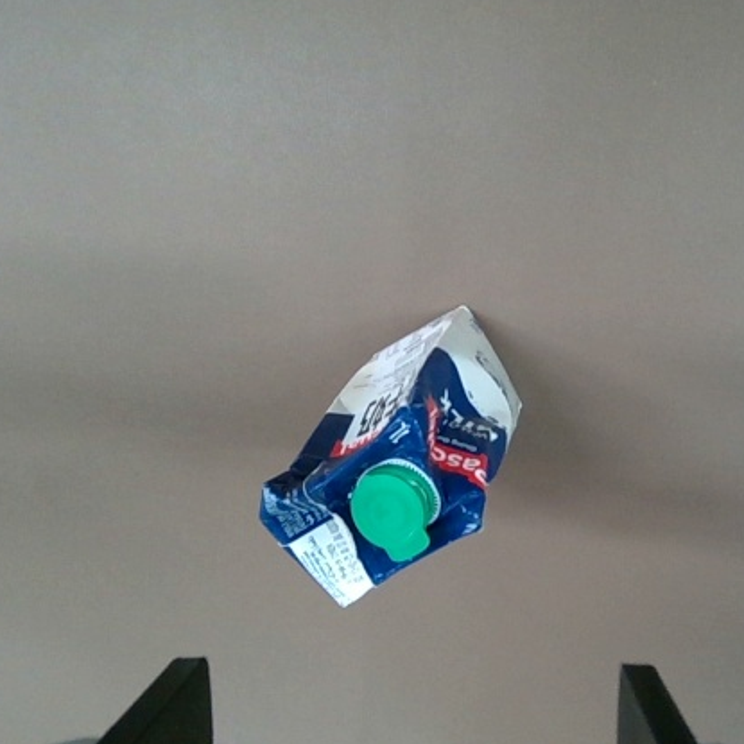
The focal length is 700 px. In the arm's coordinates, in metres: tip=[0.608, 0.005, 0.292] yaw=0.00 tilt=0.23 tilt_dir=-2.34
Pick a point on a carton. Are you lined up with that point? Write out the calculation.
Carton: at (397, 481)
Where the gripper would land: (483, 496)
Offset right in the picture: about -0.030 m
Offset up in the picture: about 0.013 m
Picture right, in the arm's axes = (cos(yaw), sin(yaw)) = (cos(0.00), sin(0.00)) = (1.000, 0.000)
Picture up, in the arm's axes = (-sin(yaw), cos(yaw)) = (0.000, 1.000)
Move = offset right * picture right + offset up * picture up = -0.030 * (1.000, 0.000) + 0.013 * (0.000, 1.000) = (-0.030, 0.013) m
Target = tip + move = (0.608, 0.005) + (-0.030, 0.013) = (0.578, 0.018) m
Length of the move = sqrt((-0.030)^2 + 0.013^2) = 0.033 m
Lined up (within 0.02 m)? 0.033 >= 0.02, so no
